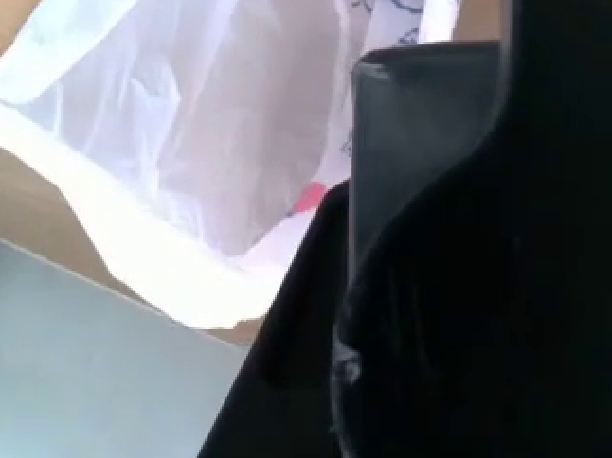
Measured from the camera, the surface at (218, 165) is forty-six centimetres away.
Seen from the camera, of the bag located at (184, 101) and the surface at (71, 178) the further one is the bag located at (184, 101).
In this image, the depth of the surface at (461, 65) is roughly seven centimetres.
